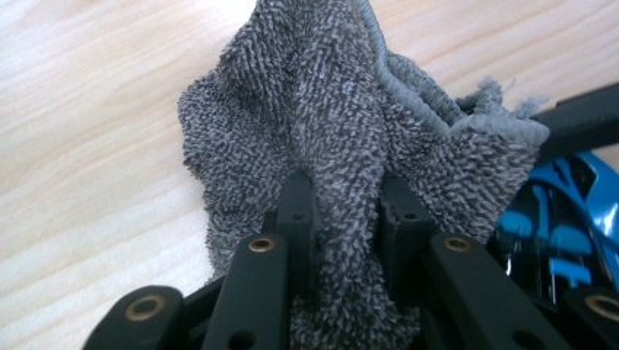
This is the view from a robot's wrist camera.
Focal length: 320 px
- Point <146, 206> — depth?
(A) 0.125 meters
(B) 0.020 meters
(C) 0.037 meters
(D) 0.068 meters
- (A) 0.125 meters
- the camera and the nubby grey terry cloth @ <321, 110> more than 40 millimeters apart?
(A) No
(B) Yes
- (B) Yes
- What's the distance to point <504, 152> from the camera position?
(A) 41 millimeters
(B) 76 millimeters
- (B) 76 millimeters
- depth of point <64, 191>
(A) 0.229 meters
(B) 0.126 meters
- (B) 0.126 meters
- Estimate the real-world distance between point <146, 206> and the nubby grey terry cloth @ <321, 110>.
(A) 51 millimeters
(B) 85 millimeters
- (B) 85 millimeters
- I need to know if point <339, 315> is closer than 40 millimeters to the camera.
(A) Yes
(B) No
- (B) No
